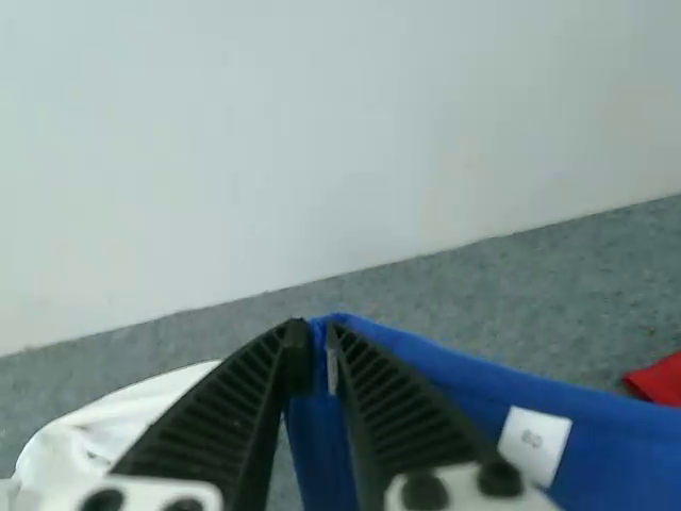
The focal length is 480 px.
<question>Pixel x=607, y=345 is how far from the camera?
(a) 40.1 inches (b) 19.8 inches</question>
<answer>b</answer>
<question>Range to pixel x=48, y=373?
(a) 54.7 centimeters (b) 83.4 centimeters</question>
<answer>a</answer>
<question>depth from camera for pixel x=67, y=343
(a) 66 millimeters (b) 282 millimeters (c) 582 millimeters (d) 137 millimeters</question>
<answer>c</answer>
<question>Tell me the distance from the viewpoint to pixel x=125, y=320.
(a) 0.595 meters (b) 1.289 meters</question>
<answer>a</answer>
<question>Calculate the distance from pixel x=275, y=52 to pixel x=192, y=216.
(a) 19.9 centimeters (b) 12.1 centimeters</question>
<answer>a</answer>
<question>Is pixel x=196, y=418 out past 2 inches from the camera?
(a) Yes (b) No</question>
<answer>a</answer>
